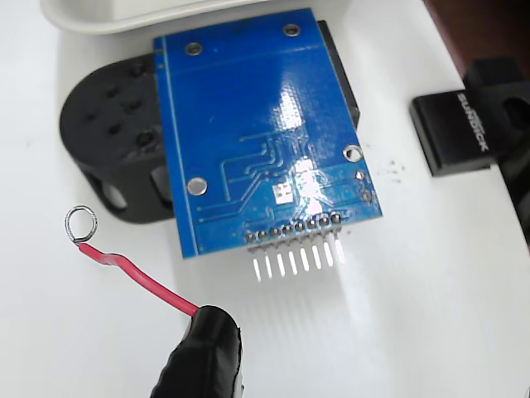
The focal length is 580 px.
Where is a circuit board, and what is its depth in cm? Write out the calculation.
Position in the image: (267, 166)
Endpoints: (166, 149), (349, 112)
Span in the image = sqrt((349 - 166)^2 + (149 - 112)^2) = 187 px
Actual span ≈ 8.6 cm
Depth = focal length * actual span / span in the image = 580 * 8.6 / 187 = 26.7 cm
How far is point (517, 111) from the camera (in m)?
0.342
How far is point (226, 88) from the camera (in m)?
0.269
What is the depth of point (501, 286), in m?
0.306
